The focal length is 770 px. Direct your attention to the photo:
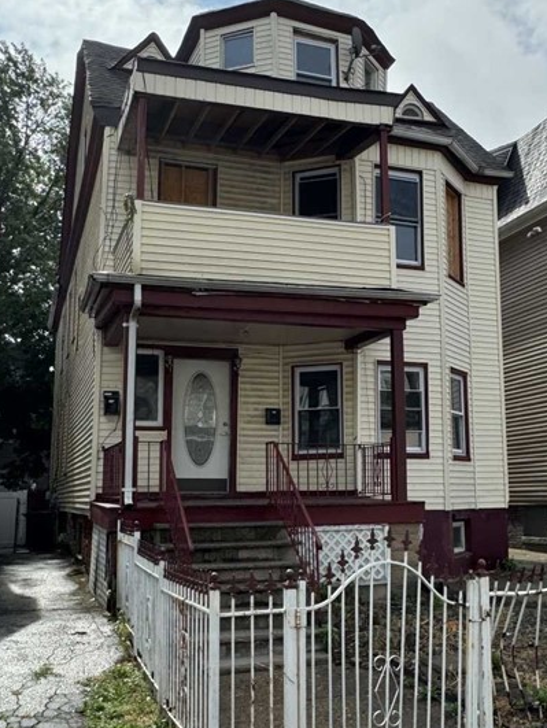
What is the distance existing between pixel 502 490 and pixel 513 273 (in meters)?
7.42

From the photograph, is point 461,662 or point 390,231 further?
point 390,231

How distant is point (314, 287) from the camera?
37.1 feet

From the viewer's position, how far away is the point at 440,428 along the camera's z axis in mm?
13622

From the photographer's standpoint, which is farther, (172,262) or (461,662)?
(172,262)

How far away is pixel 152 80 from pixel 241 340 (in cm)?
418

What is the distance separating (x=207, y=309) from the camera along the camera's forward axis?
428 inches

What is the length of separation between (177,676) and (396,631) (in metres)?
3.30

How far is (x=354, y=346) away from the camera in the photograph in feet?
42.4

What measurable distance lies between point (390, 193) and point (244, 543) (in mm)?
6830

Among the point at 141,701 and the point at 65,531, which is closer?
the point at 141,701

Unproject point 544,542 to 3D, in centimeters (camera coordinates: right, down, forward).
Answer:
(630, 414, 1751)

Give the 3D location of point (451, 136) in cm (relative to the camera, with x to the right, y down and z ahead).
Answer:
(337, -429, 1449)

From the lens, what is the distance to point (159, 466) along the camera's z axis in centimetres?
1195

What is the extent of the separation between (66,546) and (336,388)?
9284 mm

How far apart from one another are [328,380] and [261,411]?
1286mm

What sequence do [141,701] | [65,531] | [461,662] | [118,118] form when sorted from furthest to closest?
[65,531] > [118,118] > [141,701] > [461,662]

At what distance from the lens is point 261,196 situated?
13.6 m

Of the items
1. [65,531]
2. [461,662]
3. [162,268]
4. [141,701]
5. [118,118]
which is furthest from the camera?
[65,531]

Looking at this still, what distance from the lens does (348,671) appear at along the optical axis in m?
7.11

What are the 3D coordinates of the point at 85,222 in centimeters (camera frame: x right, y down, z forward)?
(-406, -306, 1705)

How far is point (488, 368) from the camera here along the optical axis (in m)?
15.1

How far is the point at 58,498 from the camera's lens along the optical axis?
2099cm
